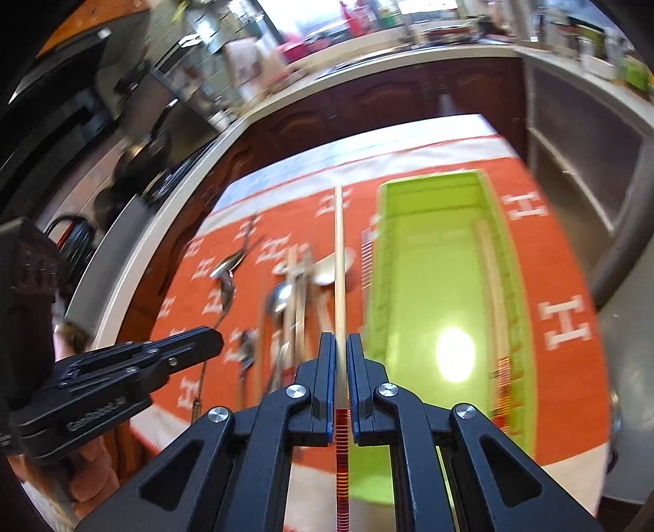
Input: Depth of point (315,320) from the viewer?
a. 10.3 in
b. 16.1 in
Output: a.
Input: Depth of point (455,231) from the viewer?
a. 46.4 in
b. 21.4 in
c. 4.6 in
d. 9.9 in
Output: d.
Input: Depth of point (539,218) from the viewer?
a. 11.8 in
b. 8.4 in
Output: b.
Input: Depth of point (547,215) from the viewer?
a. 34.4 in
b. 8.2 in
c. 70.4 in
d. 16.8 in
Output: b.
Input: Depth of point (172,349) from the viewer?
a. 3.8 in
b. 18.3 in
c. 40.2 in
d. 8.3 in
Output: a.
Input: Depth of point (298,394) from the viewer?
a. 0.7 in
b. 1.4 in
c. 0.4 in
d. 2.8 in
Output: d.
